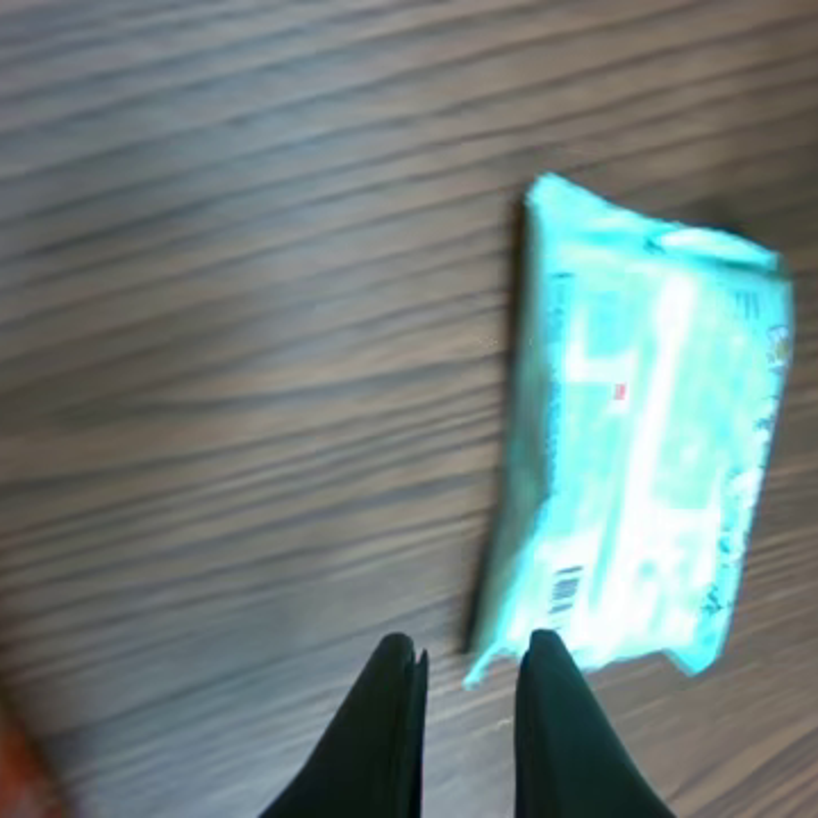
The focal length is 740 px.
Is the packet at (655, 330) narrow enough for the jaws at an opening of 200 millimetres?
Options: No | Yes
Answer: Yes
To bring the barcode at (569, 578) over to the packet, does the robot need to move it down or up in the image?
Options: down | up
Answer: up
answer left or right: which way must the barcode move to be horizontally centred in the image?
Options: right | left
Answer: left
